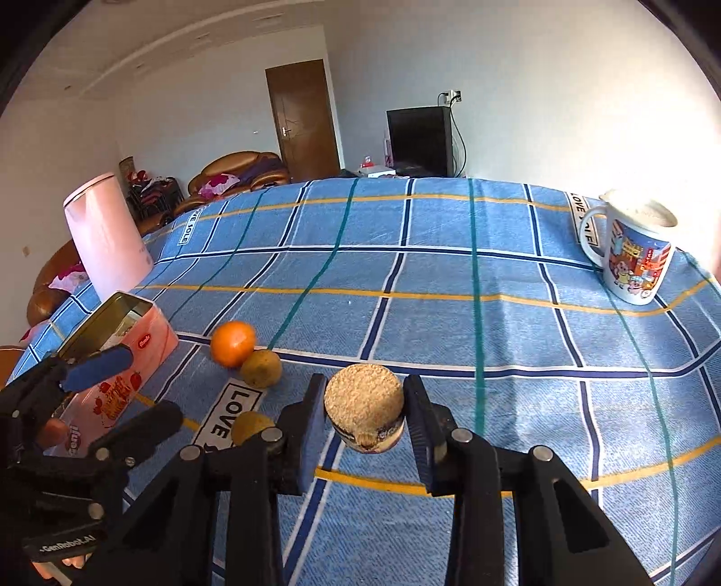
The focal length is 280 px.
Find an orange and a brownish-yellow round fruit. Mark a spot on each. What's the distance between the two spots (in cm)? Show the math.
Orange: at (234, 341), depth ≈ 18.7 cm
Brownish-yellow round fruit: at (261, 369), depth ≈ 16.9 cm
Difference across the image ≈ 3.3 cm
Depth difference = 18.7 - 16.9 = 1.8 cm
Distance = sqrt(difference across the image^2 + depth difference^2) = sqrt(3.3^2 + 1.8^2) = 3.8 cm
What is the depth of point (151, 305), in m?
0.215
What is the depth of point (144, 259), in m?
0.384
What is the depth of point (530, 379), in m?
0.149
